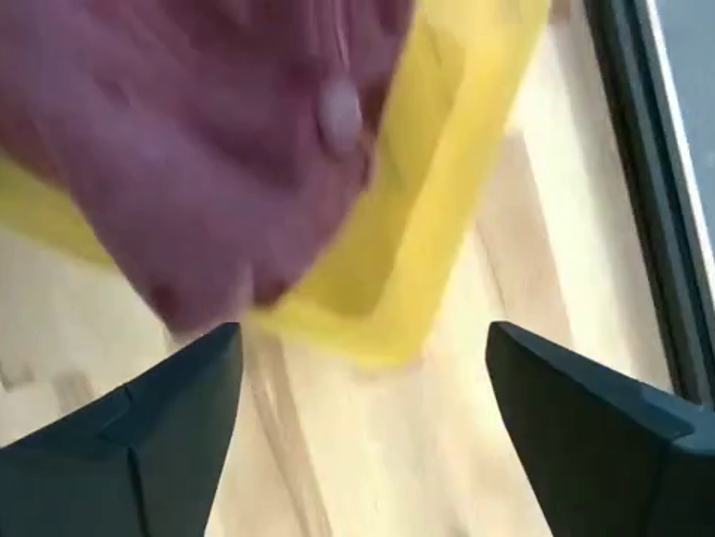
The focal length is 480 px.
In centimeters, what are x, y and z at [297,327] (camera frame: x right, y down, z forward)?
(-3.3, 3.2, 26.3)

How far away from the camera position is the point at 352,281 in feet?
0.878

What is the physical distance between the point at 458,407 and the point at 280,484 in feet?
0.358

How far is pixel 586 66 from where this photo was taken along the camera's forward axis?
279 mm

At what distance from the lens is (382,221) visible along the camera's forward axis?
0.878 feet

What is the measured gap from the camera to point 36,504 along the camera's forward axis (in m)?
0.040

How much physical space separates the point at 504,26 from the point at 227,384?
0.261 metres

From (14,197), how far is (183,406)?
0.773 feet

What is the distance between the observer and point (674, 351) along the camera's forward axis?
287mm

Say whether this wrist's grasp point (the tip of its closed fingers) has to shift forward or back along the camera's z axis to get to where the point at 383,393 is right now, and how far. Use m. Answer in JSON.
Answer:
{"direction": "forward", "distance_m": 0.164}

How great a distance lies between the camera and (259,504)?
266 millimetres

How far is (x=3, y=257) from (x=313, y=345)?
0.557ft

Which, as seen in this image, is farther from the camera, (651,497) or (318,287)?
(318,287)

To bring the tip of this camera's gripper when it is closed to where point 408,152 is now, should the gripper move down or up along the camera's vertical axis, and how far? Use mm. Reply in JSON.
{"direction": "up", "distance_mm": 82}

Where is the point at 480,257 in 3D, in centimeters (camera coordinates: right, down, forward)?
(6.9, -0.6, 27.6)

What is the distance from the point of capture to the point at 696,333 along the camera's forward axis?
0.912 feet

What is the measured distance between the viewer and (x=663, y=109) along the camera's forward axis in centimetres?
26.8

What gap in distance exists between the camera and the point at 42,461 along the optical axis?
4.1cm

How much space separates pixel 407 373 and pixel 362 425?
1.53 inches

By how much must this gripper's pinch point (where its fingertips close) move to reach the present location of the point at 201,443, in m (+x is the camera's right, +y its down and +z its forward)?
(-0.030, 0.010, -0.032)

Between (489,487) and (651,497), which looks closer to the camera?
(651,497)

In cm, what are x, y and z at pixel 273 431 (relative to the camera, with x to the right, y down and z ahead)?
(-4.7, 9.1, 26.6)

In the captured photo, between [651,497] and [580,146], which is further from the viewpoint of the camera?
[580,146]

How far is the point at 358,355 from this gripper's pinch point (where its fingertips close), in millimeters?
161
